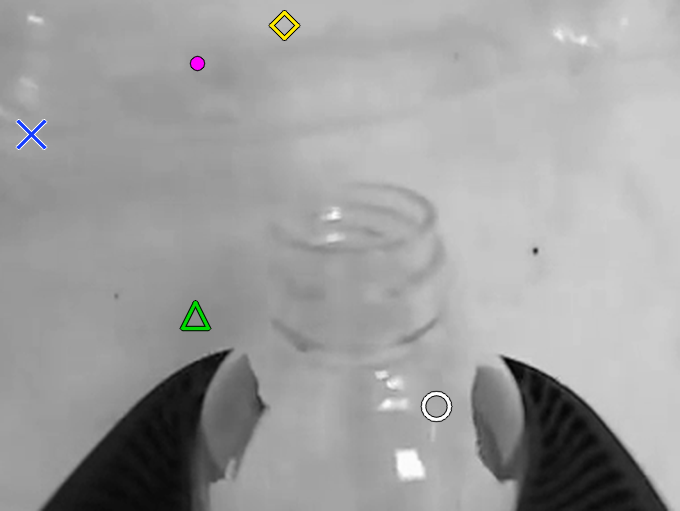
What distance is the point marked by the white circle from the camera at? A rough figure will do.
0.14 m.

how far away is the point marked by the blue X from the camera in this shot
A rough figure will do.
0.13 m.

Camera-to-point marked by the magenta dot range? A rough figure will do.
0.13 m.

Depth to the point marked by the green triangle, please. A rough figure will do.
0.14 m.

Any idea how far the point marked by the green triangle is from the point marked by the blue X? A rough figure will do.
0.04 m.

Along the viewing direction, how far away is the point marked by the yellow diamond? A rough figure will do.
0.13 m.

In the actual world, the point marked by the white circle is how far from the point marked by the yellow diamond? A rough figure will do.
0.07 m.

